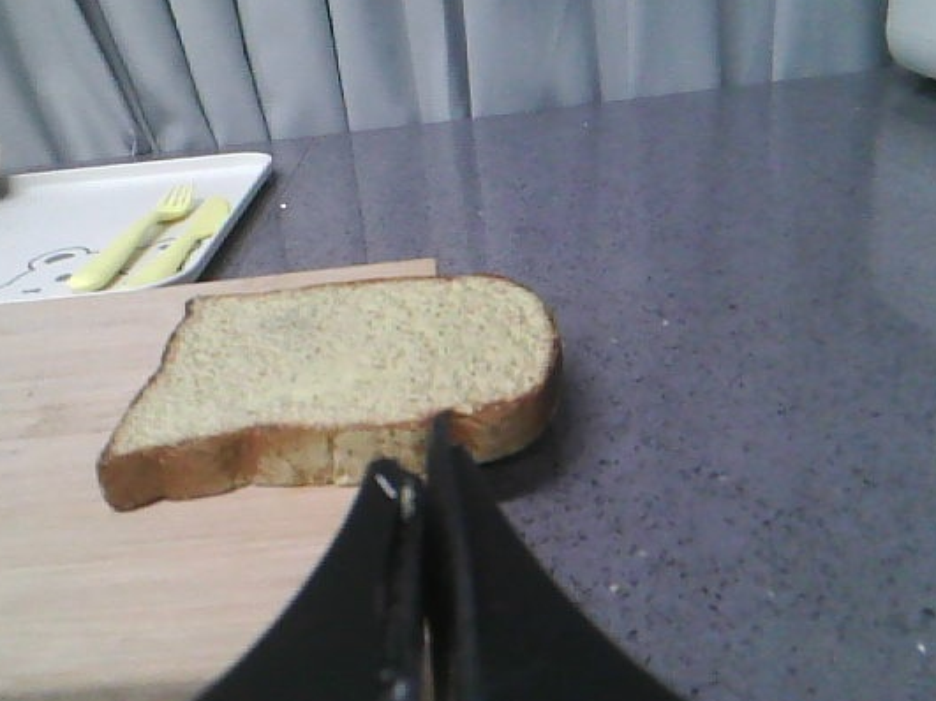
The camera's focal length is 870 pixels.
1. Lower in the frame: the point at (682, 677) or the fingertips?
the point at (682, 677)
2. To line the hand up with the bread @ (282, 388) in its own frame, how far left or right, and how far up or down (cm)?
left by 4.3 / down by 5.8
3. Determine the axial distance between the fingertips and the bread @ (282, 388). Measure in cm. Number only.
15.1
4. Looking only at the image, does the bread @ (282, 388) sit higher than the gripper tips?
yes
